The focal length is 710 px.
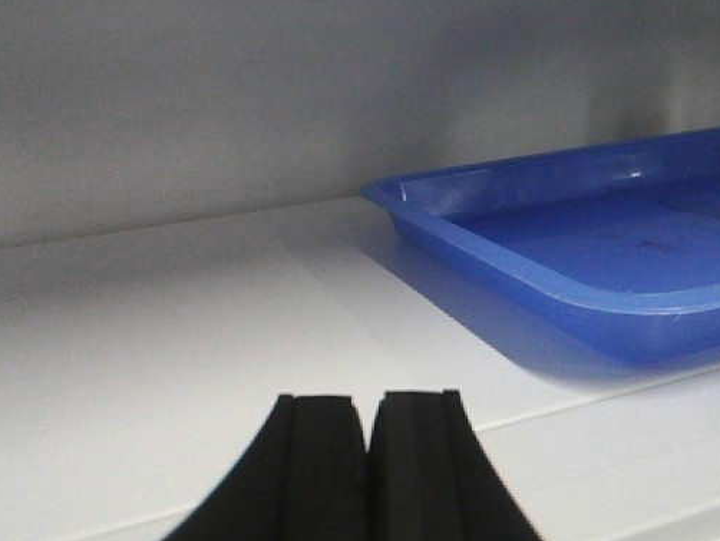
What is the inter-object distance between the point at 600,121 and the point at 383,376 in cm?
45.1

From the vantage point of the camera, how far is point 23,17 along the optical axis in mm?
459

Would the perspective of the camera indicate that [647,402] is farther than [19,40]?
No

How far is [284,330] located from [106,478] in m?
0.113

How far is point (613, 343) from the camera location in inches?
9.64

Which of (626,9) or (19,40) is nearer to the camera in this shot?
(19,40)

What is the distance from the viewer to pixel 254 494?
0.284 ft

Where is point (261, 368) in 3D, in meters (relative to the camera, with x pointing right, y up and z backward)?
(-0.038, -0.038, -0.277)

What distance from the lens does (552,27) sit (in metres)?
0.584

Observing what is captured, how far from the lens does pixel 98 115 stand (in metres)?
0.491

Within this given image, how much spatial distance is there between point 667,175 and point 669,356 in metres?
0.294

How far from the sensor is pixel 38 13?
461 mm

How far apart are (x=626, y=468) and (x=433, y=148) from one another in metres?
0.417

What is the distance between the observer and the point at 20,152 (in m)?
0.481

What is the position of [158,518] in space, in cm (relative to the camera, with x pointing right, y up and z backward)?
(-5.3, -6.6, -19.0)

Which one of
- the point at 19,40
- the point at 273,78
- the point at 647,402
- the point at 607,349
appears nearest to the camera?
the point at 647,402

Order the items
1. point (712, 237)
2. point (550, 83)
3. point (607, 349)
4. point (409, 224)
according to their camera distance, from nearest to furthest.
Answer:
point (607, 349) < point (409, 224) < point (712, 237) < point (550, 83)

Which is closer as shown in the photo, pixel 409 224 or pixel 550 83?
pixel 409 224

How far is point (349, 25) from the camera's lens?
528 millimetres

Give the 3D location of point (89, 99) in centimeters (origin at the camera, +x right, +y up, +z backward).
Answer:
(-18.4, 11.7, -48.6)

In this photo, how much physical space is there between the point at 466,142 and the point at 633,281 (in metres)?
0.286

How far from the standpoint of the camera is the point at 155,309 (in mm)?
355

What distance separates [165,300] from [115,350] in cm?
6.1
